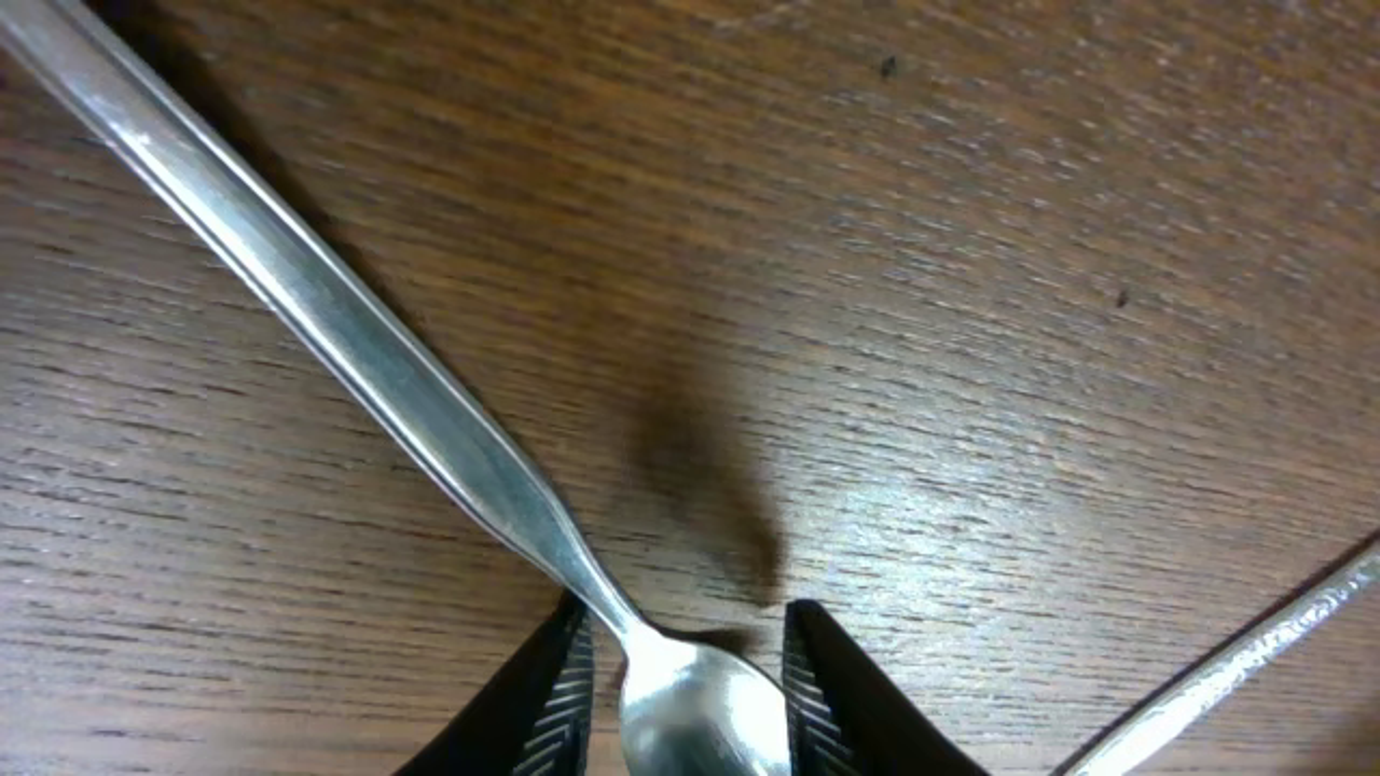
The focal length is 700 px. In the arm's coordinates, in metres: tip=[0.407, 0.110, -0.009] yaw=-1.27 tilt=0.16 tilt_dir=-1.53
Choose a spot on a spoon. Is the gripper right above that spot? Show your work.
Spoon: pixel (701, 710)
Where the gripper would land: (682, 613)
Offset right in the picture: about 0.003 m
Offset up in the picture: about -0.020 m
Picture right, in the arm's axes = (cos(yaw), sin(yaw)) = (cos(-1.27), sin(-1.27)) = (0.296, -0.955)
Picture up, in the arm's axes = (-sin(yaw), cos(yaw)) = (0.955, 0.296)
Move = offset right * picture right + offset up * picture up = 0.003 * (0.296, -0.955) + (-0.020) * (0.955, 0.296) = (-0.018, -0.009) m
Target = tip + move = (0.407, 0.110) + (-0.018, -0.009) = (0.389, 0.101) m
Length of the move = sqrt((-0.018)^2 + (-0.009)^2) = 0.02012 m
Lined up (within 0.02 m)? 0.02012 >= 0.02, so no
